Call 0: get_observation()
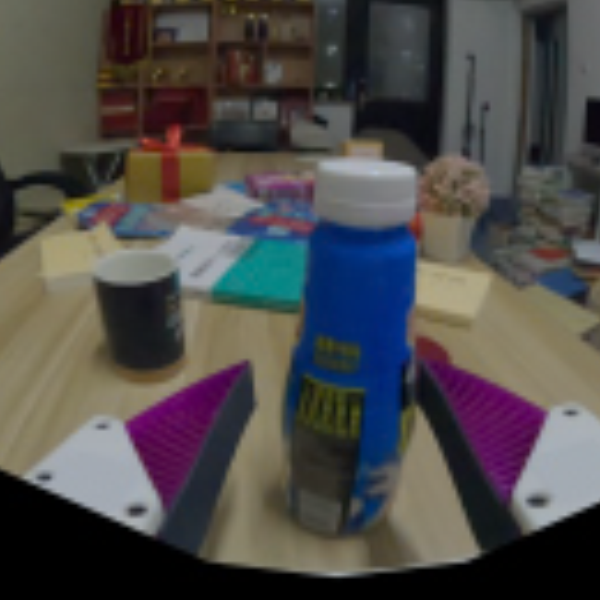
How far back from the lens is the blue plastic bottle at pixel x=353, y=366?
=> 6.3 in
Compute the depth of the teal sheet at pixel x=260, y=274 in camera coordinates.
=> 20.9 in
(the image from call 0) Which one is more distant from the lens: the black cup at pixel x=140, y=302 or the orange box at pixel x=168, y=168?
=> the orange box
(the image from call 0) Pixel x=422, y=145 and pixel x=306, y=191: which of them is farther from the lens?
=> pixel x=422, y=145
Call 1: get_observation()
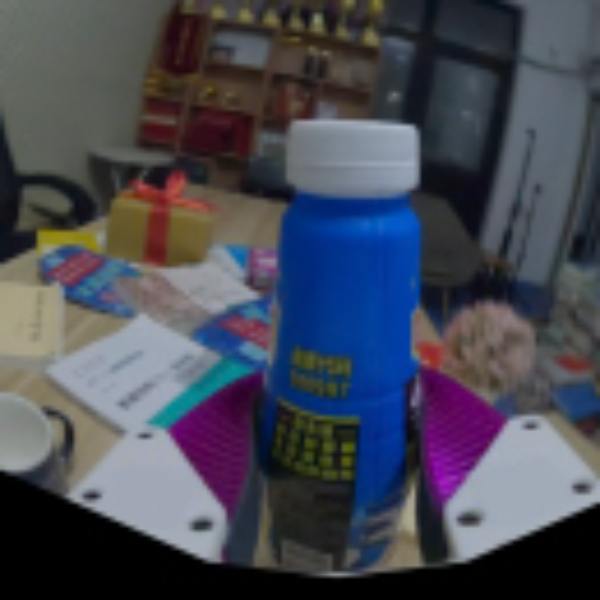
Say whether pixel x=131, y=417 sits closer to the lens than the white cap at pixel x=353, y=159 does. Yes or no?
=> no
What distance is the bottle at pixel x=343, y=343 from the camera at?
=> 3.5 in
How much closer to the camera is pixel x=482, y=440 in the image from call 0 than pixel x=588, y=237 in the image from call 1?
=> 116.4 in
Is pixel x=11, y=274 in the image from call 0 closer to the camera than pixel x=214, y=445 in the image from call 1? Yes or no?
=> no
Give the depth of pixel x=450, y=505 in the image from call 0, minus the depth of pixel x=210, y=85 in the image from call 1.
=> -100.6 in
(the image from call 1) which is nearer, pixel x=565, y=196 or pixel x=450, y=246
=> pixel x=450, y=246
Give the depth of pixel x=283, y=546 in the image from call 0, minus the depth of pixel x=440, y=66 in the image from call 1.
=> -103.8 in
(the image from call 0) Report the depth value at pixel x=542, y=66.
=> 114.0 in
